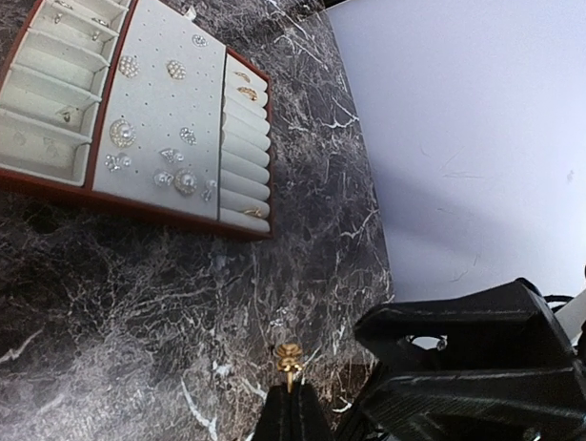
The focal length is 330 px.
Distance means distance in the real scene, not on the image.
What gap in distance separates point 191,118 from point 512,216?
598 mm

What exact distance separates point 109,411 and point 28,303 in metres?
0.07

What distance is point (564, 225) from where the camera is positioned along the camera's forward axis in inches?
18.92

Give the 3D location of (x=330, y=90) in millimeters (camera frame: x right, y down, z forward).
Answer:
(60, -207, 493)

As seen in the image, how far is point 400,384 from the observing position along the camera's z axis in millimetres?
78

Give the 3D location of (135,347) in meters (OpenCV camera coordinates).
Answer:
(-0.090, 0.073, 0.164)

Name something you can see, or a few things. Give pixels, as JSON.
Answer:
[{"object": "small gold ring", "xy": [289, 356]}]

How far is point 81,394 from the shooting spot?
12.8 centimetres

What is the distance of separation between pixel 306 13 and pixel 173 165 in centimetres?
44.3

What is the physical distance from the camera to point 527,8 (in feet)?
1.46

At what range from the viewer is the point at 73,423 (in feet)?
0.39

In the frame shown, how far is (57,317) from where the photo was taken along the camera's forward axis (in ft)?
0.42

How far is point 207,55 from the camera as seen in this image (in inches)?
8.71

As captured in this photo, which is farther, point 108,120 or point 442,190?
point 442,190

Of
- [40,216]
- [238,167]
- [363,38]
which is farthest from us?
[363,38]

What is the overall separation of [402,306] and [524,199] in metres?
0.58

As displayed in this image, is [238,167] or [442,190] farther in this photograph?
[442,190]

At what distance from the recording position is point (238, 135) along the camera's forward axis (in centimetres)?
24.4
